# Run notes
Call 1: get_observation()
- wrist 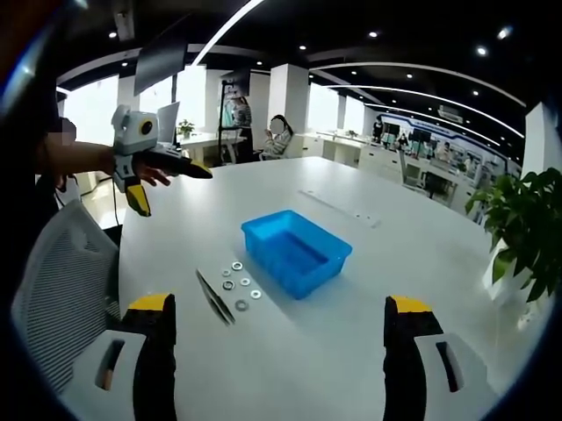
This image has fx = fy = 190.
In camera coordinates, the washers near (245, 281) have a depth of 278 mm.
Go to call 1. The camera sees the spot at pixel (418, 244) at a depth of 391 mm.
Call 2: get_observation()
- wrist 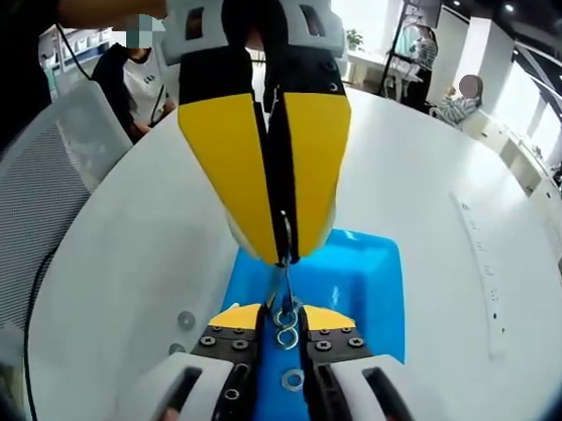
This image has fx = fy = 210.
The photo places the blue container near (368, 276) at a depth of 176 mm.
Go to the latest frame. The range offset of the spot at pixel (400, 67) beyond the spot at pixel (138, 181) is 1158 mm.
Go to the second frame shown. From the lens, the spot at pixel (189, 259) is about 186 mm away.
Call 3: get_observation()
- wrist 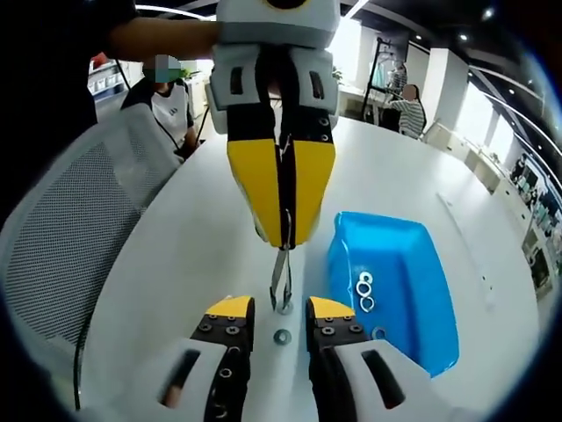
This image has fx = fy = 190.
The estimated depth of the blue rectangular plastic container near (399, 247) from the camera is 199 mm.
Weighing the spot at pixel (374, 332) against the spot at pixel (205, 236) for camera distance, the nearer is the spot at pixel (374, 332).
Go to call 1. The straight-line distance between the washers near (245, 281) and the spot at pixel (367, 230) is 330 mm.
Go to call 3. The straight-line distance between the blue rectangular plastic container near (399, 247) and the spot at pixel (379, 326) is 104 mm.
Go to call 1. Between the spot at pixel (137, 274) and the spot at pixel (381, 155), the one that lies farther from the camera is the spot at pixel (381, 155).
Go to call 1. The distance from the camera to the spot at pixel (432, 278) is 280 mm.
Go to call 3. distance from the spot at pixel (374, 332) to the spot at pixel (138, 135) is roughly 433 mm
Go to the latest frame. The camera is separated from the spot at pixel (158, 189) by 280 mm.
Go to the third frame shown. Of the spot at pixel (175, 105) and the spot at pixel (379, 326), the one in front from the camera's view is the spot at pixel (379, 326).
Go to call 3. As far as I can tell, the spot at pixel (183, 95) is 654 mm from the camera.
